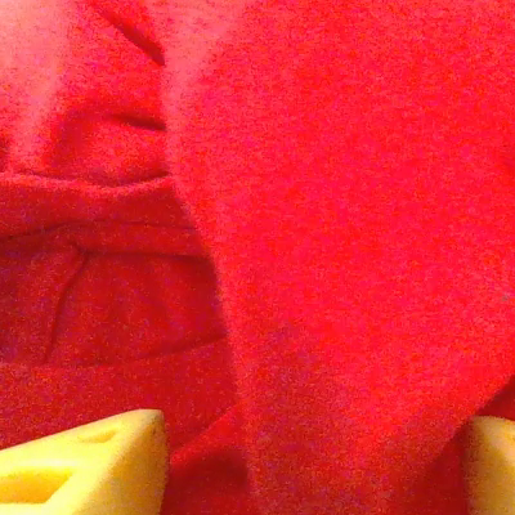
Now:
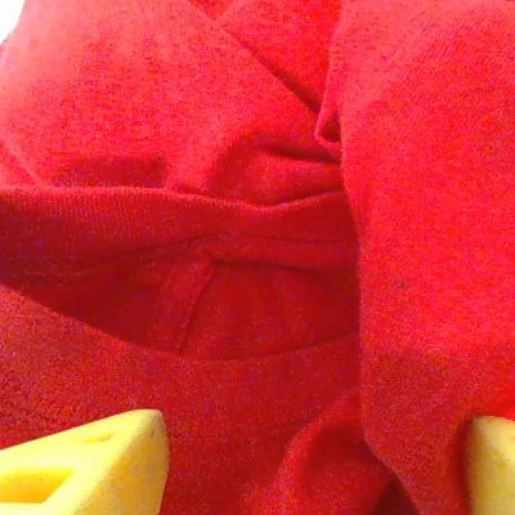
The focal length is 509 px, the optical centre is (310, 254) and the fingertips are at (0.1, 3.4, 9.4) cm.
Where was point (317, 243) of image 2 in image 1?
[188, 227]
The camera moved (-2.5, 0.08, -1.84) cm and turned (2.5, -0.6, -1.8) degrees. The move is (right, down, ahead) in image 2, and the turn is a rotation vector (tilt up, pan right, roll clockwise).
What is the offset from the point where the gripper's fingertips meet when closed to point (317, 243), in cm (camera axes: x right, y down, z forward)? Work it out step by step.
Same point in image 1: (188, 227)
Lens distortion: small
With the camera's turn undone = (188, 227) rotated by (-2.5, 0.6, 1.8) degrees = (194, 246)
Parallax in x = 194 - 317 = -123 px
Pixels from centre = 194 - 310 = -116 px
Depth = (focal length * move right - pixels from centre * move ahead) / parallax = (509 * (-2.5) - (-116) * (-1.84)) / (-123) = (-1272.5 - 213.44) / (-123) = -1485.94 / (-123) = 12.1 cm
Right of the camera = (x - centre x) * depth / focal length = (317 - 310) * 12.1 / 509 = 0.2 cm
Down from the camera = (y - centre y) * depth / focal length = (243 - 254) * 12.1 / 509 = -0.3 cm
Offset = (right, down, depth) - fingertips = (0.2, -0.3, 12.1) - (0.1, 3.4, 9.4) = (0.1, -3.7, 2.7) cm
Between the fingers? no
